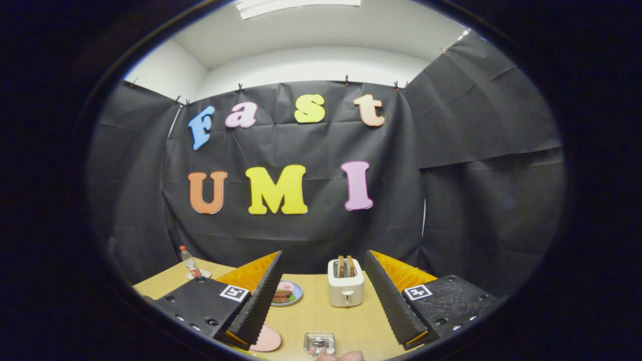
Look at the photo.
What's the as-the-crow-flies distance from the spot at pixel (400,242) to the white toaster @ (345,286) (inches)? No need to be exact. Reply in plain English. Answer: The white toaster @ (345,286) lies at a distance from the spot at pixel (400,242) of about 23 in.
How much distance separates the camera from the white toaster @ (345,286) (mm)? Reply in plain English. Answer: The white toaster @ (345,286) appears at a camera distance of 411 mm.
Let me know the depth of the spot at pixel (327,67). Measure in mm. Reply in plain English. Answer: Seen from the camera, the spot at pixel (327,67) lies at a depth of 1001 mm.
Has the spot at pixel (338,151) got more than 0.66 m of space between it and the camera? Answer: Yes
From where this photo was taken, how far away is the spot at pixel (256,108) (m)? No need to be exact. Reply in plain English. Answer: The range from the camera to the spot at pixel (256,108) is 0.90 m.
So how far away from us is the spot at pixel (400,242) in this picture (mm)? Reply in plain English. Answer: The spot at pixel (400,242) is at a depth of 833 mm.
